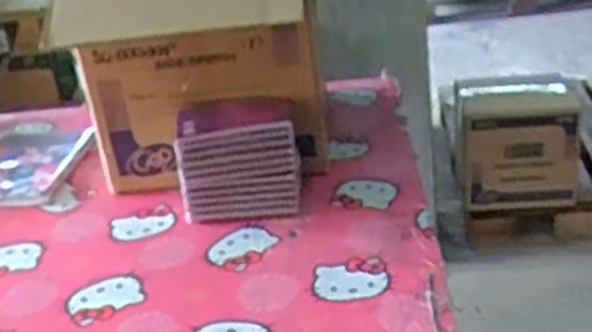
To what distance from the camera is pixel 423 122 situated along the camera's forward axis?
2.695m

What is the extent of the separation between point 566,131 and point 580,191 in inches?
8.75

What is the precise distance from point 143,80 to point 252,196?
0.633ft

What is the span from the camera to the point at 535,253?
2.369 metres

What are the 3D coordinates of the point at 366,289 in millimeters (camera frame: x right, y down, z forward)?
(71, 125, 846)

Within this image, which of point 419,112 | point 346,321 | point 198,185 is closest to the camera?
point 346,321

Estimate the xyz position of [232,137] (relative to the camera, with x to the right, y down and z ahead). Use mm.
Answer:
(-69, -31, 933)

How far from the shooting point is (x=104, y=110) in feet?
3.397

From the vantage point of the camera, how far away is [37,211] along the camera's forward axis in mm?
1070

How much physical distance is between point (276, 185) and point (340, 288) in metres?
0.176

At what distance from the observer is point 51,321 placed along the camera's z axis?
857 millimetres

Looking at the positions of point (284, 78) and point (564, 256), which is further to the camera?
point (564, 256)

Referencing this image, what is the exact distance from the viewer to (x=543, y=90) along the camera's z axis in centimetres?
239.1

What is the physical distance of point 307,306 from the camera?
2.731 feet

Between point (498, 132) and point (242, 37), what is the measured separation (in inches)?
55.62

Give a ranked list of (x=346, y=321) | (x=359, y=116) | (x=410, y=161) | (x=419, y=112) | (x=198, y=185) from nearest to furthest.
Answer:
(x=346, y=321) < (x=198, y=185) < (x=410, y=161) < (x=359, y=116) < (x=419, y=112)

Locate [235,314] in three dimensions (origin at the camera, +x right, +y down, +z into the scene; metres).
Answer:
(-0.060, 0.148, 0.836)

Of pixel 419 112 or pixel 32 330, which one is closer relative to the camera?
pixel 32 330

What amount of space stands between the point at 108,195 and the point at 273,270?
1.005 feet

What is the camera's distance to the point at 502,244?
240.9cm

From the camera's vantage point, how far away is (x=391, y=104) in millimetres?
1267

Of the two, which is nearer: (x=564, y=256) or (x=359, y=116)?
(x=359, y=116)

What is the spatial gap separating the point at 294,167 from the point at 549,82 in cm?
163.4
